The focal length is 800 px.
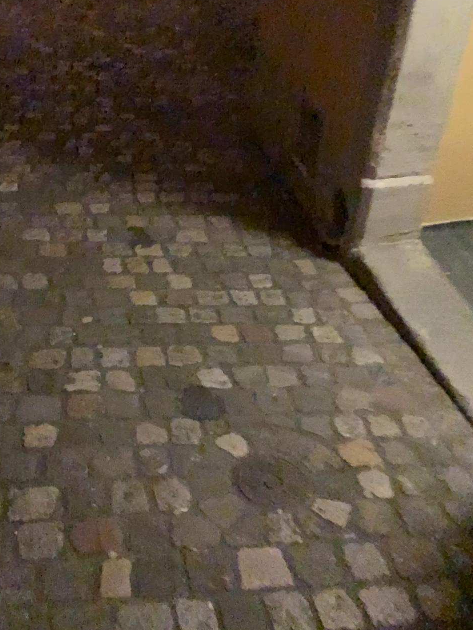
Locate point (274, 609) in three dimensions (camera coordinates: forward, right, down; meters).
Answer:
(1.50, 0.07, 0.55)

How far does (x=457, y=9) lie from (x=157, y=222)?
1202 millimetres

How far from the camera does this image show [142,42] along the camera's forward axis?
4.83 metres

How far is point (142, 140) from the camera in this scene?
348 cm

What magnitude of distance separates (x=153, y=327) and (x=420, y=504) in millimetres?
885

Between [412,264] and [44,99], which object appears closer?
[412,264]

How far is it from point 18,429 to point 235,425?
516 mm

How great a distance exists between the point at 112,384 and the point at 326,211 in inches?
42.7

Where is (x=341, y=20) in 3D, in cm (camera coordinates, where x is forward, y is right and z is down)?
(250, 33, -92)

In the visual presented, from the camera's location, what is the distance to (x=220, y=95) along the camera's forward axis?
4.18 metres

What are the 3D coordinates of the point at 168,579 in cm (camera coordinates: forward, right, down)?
(153, -13, 50)

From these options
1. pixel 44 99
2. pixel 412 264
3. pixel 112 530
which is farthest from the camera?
pixel 44 99

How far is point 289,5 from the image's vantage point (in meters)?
3.06

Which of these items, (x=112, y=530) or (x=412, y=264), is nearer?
(x=112, y=530)

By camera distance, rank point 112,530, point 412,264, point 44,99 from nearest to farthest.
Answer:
1. point 112,530
2. point 412,264
3. point 44,99

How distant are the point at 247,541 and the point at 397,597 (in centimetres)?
31

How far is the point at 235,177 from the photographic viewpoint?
3.25 m

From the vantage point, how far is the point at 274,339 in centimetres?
226

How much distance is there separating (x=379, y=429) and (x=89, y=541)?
77 cm

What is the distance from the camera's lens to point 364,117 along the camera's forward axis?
2.48 m

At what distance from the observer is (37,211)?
283 centimetres

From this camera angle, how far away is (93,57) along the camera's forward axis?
14.8ft
